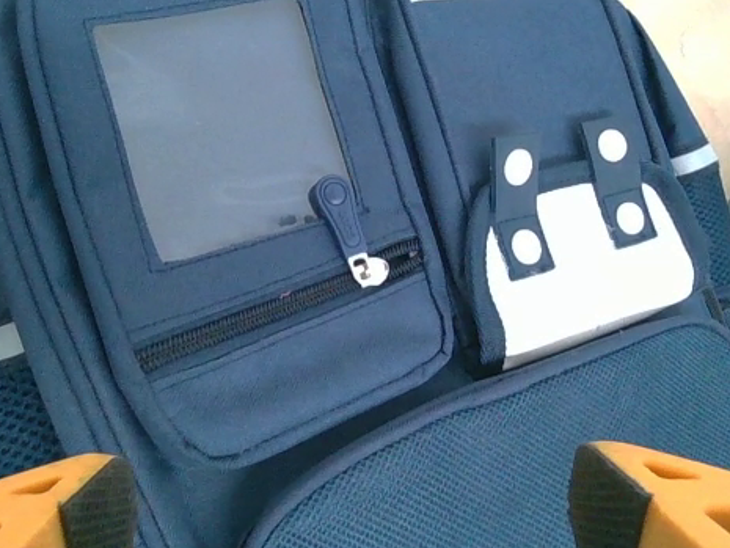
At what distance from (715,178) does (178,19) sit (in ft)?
0.915

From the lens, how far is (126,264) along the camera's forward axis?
175mm

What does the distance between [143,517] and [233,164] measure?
0.108m

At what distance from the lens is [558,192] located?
25.3cm

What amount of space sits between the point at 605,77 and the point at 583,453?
0.753 feet

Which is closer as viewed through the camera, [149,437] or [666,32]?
[149,437]

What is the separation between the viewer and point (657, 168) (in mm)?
275

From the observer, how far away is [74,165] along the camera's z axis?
0.565 ft

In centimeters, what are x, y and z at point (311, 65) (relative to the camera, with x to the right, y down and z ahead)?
(-1.9, -7.4, 21.6)

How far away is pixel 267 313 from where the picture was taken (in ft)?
0.636

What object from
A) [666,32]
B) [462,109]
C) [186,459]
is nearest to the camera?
[186,459]

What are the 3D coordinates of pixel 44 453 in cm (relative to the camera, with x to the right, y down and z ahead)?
(-9.6, 5.4, 18.2)

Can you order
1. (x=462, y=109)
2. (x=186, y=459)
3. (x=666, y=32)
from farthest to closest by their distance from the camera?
1. (x=666, y=32)
2. (x=462, y=109)
3. (x=186, y=459)

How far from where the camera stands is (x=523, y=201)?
0.241 meters

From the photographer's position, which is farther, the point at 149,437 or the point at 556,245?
the point at 556,245

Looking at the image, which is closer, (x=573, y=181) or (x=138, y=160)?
(x=138, y=160)

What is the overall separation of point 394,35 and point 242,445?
0.157 m

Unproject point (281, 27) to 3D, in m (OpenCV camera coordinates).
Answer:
(-0.029, -0.087, 0.212)

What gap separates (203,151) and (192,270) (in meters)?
0.039

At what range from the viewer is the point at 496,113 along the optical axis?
0.803ft

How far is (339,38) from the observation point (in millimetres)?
223

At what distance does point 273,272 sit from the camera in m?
0.198

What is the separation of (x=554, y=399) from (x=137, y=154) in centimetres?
16.2
